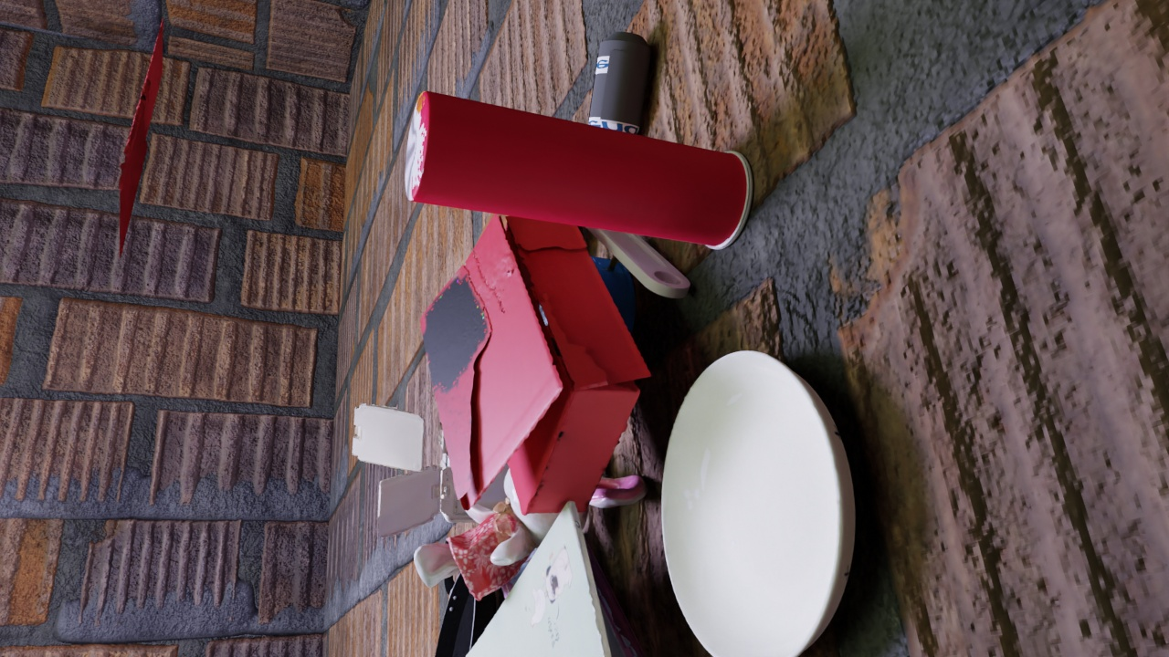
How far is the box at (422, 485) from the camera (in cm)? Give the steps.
Edge pixels: (389, 407), (389, 536)
Real span parallel to the image plane: about 13.4 cm
Apparent span = 536 - 407 = 129 px
Focal length: about 840 px
Depth = focal length * real span / apparent span = 840 * 13.4 / 129 = 87.3 cm
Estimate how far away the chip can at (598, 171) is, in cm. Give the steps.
Edge pixels: (406, 145), (752, 202)
Real span parallel to the image plane: about 23.0 cm
Apparent span = sqrt((752 - 406)^2 + (202 - 145)^2) = 351 px
Depth = focal length * real span / apparent span = 840 * 23.0 / 351 = 55.0 cm
